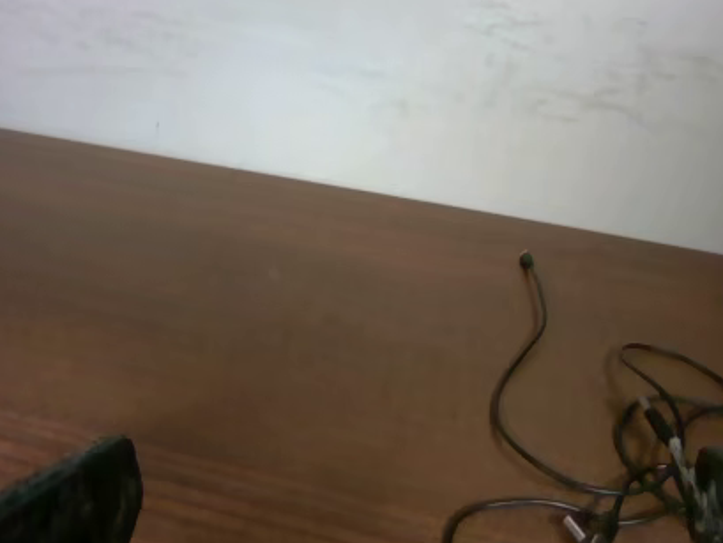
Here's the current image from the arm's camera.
Which is the closer of the two, the point at (136, 259) or the point at (216, 435)? Use a full sentence. Of the point at (136, 259) and the point at (216, 435), the one in front from the camera's view is the point at (216, 435).
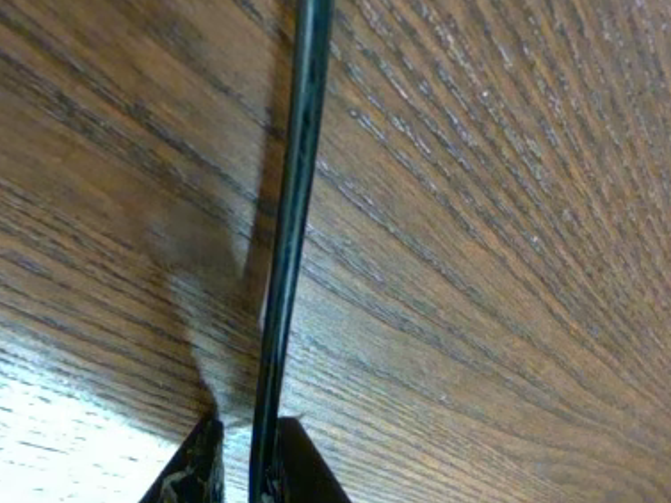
Which is the closer of the two, the point at (385, 153) or the point at (652, 276)? Use a full sentence. Of the point at (385, 153) and the point at (652, 276), the one in front from the camera's view is the point at (385, 153).
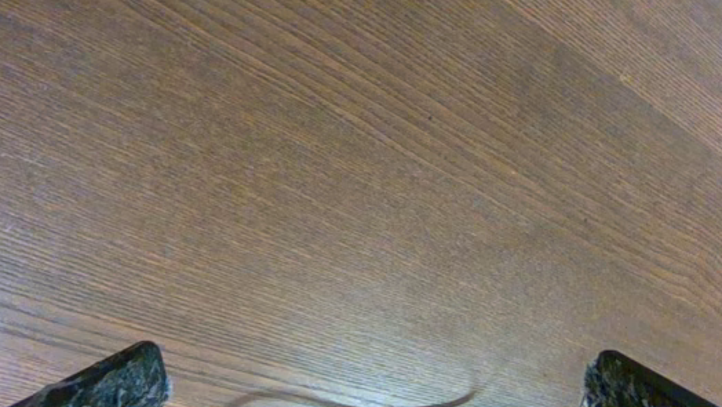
Which is the closer of the two, the point at (488, 358) or the point at (331, 71)? Use a full sentence. Of the point at (488, 358) and the point at (331, 71), the one in front from the camera's view is the point at (331, 71).
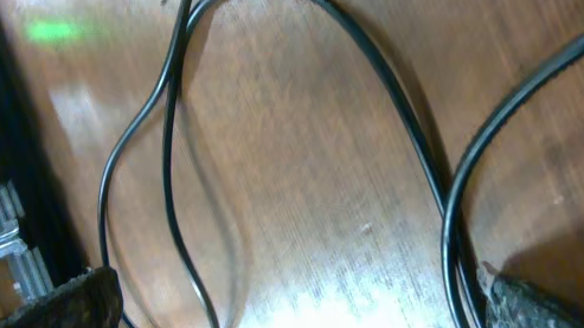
Which is the closer of the two, the point at (318, 76) or the point at (177, 184)? Use a full sentence. Of the point at (318, 76) and the point at (177, 184), the one in front from the camera's view is the point at (318, 76).
